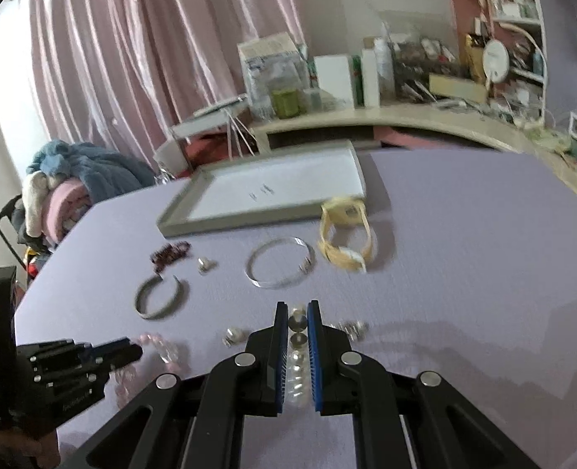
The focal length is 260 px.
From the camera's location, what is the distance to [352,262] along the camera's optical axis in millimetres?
230

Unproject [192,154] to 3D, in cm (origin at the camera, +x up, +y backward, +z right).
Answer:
(27.6, -81.0, -32.9)

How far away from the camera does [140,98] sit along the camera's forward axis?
942 millimetres

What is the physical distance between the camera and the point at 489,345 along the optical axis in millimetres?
143

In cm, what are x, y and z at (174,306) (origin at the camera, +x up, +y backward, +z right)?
(-7.7, -25.3, -12.5)

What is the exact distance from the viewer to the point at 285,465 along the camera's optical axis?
0.391 ft

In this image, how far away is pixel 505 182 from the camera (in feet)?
0.956

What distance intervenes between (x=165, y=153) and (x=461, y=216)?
77.6cm

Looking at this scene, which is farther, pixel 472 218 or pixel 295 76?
pixel 295 76

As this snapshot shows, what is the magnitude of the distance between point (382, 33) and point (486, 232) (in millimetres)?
1011

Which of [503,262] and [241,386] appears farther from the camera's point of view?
[503,262]

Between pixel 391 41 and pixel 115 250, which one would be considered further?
pixel 391 41

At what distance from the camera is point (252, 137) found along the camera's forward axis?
755mm

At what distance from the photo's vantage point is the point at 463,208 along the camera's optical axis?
0.270 m

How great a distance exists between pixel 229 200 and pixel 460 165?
0.389m

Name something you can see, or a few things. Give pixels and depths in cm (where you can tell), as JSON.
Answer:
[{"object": "cream watch", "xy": [347, 241], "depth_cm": 27.3}, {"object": "thin silver bangle", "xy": [277, 263]}, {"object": "lilac table", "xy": [485, 244], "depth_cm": 21.8}, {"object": "pearl bracelet", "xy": [298, 361]}]

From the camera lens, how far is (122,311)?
0.262m

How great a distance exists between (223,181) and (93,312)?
32.0 cm
